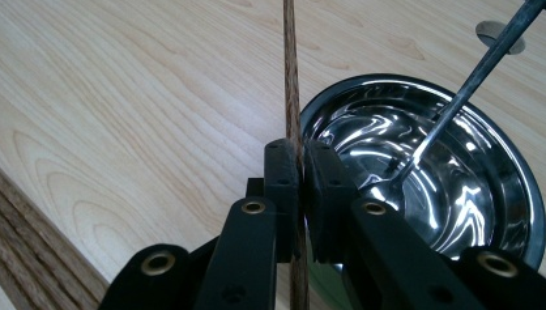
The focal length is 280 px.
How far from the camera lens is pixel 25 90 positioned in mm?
217

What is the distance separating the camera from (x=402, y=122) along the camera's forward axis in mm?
189

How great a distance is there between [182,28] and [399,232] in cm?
26.2

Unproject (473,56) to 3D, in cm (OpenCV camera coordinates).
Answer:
(19.3, -9.4, 27.0)

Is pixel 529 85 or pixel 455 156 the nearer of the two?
pixel 455 156

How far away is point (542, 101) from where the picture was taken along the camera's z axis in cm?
25.0

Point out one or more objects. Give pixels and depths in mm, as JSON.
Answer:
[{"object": "long metal spoon", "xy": [453, 101], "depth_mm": 173}, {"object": "shiny round steel bowl", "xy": [453, 187], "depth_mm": 178}]

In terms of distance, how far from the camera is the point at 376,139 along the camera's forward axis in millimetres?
192

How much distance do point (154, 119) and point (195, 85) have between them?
43mm

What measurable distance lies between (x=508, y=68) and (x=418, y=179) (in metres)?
0.176

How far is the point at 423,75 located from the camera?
0.254 meters

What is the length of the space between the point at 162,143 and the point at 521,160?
0.736 feet

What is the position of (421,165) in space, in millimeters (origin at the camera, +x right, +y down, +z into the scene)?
(100, 7, 191)

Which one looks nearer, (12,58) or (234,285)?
(234,285)

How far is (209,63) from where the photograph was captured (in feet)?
0.795

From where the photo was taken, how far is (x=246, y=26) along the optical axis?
0.266 meters

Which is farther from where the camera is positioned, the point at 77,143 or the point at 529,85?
the point at 529,85

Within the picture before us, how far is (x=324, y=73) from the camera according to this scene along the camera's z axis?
0.246 meters
